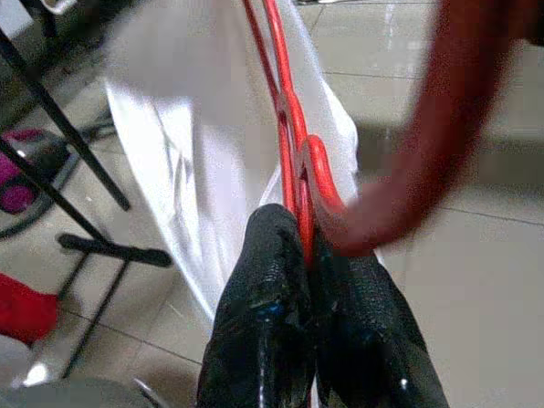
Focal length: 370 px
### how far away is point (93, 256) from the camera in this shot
~108.9 centimetres

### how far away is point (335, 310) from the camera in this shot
~6.2 centimetres

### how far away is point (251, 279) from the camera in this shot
~6.4 centimetres

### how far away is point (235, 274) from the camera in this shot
~6.7 centimetres

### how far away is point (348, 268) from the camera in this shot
~6.7 centimetres

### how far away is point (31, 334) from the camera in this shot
~80.1 centimetres

